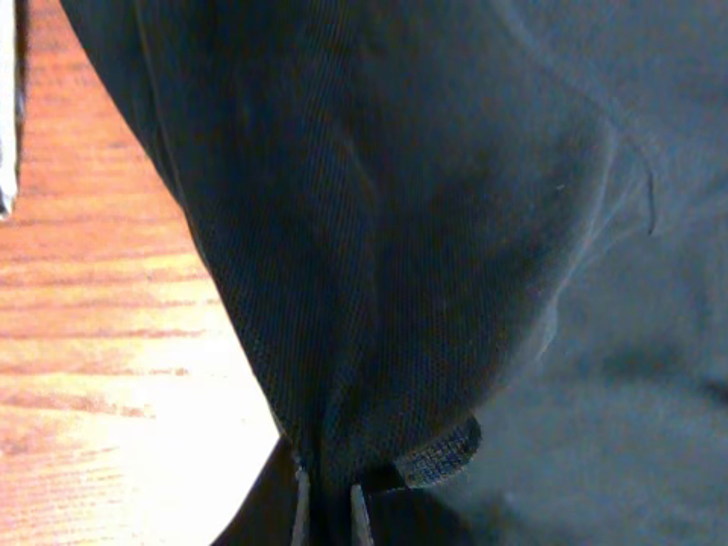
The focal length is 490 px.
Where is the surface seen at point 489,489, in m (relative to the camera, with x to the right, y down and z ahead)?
(0.048, 0.083, 0.192)

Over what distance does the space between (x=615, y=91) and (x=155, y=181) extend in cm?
17.2

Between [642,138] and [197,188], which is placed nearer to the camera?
[197,188]

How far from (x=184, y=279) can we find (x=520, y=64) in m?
0.146

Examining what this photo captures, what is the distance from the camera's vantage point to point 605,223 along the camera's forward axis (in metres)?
0.193

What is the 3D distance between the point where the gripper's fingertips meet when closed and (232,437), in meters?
0.108

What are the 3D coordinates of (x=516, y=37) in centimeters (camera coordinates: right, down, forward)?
(5.4, -8.4, 17.9)

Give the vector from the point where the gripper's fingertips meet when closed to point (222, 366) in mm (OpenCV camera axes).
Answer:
(-46, 2, 89)

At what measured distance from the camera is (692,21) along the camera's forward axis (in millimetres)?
189

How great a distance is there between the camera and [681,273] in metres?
0.204

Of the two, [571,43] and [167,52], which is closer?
[167,52]

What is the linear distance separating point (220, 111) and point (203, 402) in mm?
107

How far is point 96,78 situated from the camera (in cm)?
16.3

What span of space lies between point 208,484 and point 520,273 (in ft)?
0.473

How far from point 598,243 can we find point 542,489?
0.098m

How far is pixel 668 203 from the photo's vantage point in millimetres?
196

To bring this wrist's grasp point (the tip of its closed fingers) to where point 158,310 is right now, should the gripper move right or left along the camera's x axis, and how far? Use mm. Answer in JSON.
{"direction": "left", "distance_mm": 69}

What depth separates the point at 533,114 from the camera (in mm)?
185

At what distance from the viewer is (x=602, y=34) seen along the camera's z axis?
0.183m

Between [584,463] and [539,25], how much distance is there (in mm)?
166

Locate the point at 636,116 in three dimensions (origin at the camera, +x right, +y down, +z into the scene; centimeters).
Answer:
(10.1, -5.9, 19.0)

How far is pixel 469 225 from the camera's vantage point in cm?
18.3

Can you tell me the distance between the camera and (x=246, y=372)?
0.186 m

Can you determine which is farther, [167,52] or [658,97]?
[658,97]

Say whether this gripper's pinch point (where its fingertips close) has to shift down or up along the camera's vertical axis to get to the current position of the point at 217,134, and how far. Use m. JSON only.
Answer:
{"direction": "up", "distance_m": 0.080}
